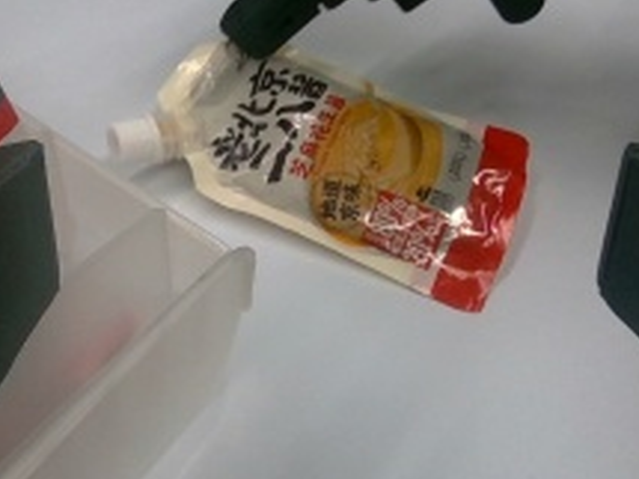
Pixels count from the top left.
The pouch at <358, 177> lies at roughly 0.268 m from the camera.
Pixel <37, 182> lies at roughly 0.089 m from the camera.
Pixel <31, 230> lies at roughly 0.088 m from the camera.
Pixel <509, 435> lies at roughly 0.223 m from the camera.
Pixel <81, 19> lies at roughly 0.333 m from the camera.
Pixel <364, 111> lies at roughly 0.290 m from the camera.
